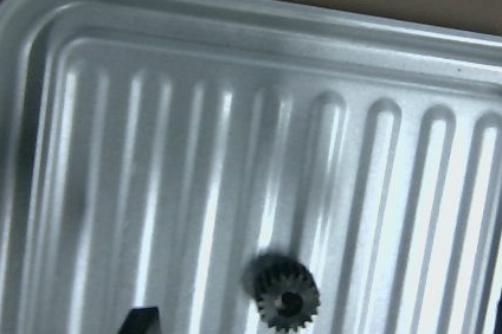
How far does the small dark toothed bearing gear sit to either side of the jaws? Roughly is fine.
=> 1 centimeter to the left
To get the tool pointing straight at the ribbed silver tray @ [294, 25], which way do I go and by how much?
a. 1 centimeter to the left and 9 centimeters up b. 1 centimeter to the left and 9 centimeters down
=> a. 1 centimeter to the left and 9 centimeters up
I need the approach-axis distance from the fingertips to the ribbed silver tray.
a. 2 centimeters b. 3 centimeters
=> b. 3 centimeters
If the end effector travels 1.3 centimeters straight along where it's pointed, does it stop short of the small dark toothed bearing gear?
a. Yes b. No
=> a. Yes
